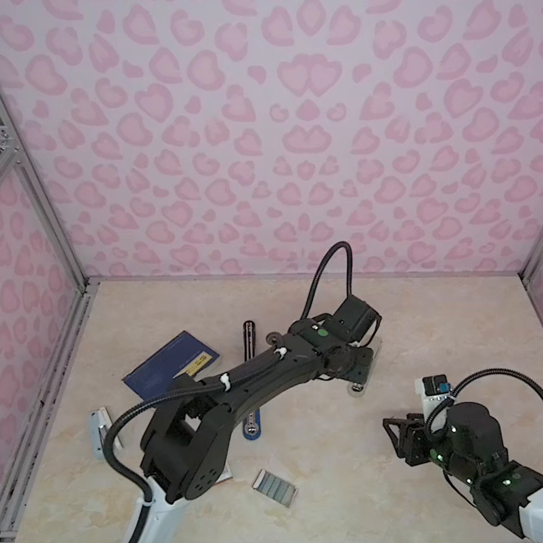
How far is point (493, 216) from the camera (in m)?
1.132
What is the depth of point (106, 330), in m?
1.127
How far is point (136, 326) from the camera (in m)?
1.131
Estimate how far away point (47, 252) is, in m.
1.121
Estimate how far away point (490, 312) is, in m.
1.160
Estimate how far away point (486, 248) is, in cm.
121.2
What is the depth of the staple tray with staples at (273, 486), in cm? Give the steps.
Actual size ~ 8.3 cm
Opposite edges: (253, 476), (293, 497)
Size in pixels = sqrt((293 - 253)**2 + (497 - 476)**2) = 45 px
Focal length ~ 470 px
Distance = focal length * actual size / size in pixels = 470 * 8.3 / 45 = 86.7 cm
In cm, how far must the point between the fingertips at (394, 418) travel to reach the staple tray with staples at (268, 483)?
26.6
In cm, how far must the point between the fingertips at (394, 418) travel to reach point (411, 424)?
9.0
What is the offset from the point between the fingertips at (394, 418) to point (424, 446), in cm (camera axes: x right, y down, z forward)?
2.4, 2.1, -10.6
